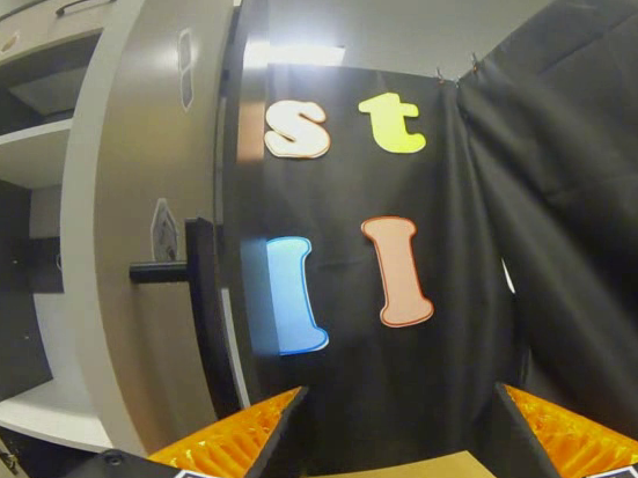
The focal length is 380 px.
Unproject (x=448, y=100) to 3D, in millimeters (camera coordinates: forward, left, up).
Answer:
(1136, -426, 548)

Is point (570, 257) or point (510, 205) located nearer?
point (570, 257)

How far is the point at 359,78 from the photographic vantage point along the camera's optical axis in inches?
44.13

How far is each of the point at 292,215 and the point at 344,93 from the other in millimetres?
512

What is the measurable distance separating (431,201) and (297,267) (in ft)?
1.455

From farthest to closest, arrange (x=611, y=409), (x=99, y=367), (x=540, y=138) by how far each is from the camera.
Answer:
(x=540, y=138), (x=611, y=409), (x=99, y=367)

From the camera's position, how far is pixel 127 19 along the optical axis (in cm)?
11.9

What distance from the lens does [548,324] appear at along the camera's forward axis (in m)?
0.772

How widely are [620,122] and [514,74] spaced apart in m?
0.410

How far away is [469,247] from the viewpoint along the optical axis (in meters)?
0.952

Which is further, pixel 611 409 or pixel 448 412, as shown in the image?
pixel 448 412

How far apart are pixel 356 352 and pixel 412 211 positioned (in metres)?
0.440

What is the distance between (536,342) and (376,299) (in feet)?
1.506

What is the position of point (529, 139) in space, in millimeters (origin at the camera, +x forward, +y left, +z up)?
(847, -555, 311)

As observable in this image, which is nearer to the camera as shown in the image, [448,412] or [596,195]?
[596,195]

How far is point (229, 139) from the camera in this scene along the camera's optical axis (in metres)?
0.348

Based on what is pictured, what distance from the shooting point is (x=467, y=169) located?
102.9cm

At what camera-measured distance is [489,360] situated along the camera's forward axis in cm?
87.5

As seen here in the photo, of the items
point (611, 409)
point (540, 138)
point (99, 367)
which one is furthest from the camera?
point (540, 138)

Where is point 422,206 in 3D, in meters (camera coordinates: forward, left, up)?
(0.972, -0.277, 0.100)

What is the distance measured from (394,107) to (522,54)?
0.446 meters

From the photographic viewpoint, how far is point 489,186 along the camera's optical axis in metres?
0.977

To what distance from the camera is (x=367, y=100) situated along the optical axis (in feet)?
3.550
